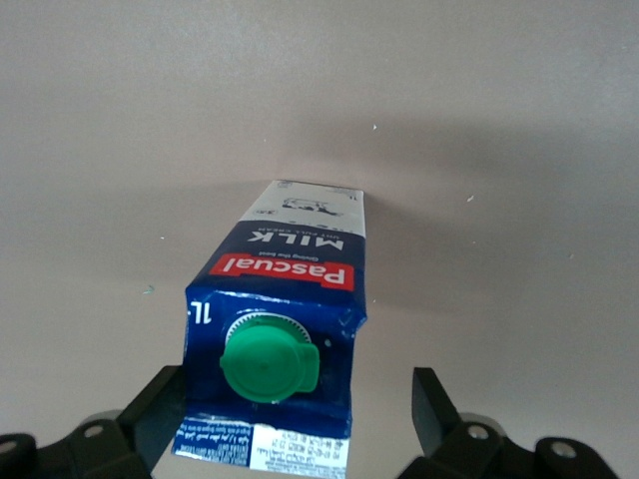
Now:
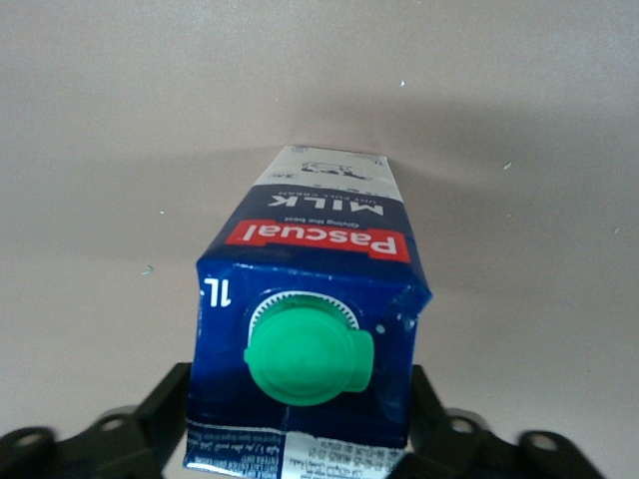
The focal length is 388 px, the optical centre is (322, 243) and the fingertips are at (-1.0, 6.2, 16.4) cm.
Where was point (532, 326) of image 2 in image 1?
[499, 343]
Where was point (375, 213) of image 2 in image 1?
[336, 247]
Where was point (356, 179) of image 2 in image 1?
[328, 215]
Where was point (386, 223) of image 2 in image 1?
[342, 256]
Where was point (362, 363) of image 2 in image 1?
[311, 369]
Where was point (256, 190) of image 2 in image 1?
[240, 225]
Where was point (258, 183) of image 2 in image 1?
[243, 218]
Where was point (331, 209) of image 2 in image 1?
[299, 244]
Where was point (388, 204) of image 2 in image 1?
[349, 239]
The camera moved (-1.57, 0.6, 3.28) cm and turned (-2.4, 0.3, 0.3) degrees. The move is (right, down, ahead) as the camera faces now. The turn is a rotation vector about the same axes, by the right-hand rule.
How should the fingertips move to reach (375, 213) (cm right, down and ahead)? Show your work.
In image 1: (336, 247)
Lens distortion: small
Corrected for the turn = (336, 247) rotated by (2.4, -0.3, -0.3) degrees = (334, 231)
Disparity in x = 334 - 375 = -41 px
Pixels from centre = 334 - 322 = 12 px
Depth = (focal length × move right - pixels from centre × move ahead) / disparity = (388 × (-1.57) - 12 × 3.28) / (-41) = (-609.16 - 39.36) / (-41) = -648.52 / (-41) = 15.8 cm
Right of the camera = (x - centre x) × depth / focal length = (375 - 322) × 15.8 / 388 = 2.2 cm
Down from the camera = (y - centre y) × depth / focal length = (213 - 243) × 15.8 / 388 = -1.2 cm
From the fingertips = (right, down, depth) - fingertips = (2.2, -1.2, 15.8) - (-1.0, 6.2, 16.4) = (3.2, -7.4, -0.6) cm
Between the fingers? no
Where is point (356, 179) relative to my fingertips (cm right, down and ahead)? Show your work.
In image 1: (328, 215)
Lens distortion: small
Corrected for the turn = (328, 215) rotated by (2.4, -0.3, -0.3) degrees = (326, 199)
Disparity in x = 326 - 356 = -30 px
Pixels from centre = 326 - 322 = 4 px
Depth = (focal length × move right - pixels from centre × move ahead) / disparity = (388 × (-1.57) - 4 × 3.28) / (-30) = (-609.16 - 13.12) / (-30) = -622.28 / (-30) = 20.7 cm
Right of the camera = (x - centre x) × depth / focal length = (356 - 322) × 20.7 / 388 = 1.8 cm
Down from the camera = (y - centre y) × depth / focal length = (179 - 243) × 20.7 / 388 = -3.4 cm
From the fingertips = (right, down, depth) - fingertips = (1.8, -3.4, 20.7) - (-1.0, 6.2, 16.4) = (2.8, -9.6, 4.3) cm
Between the fingers? no
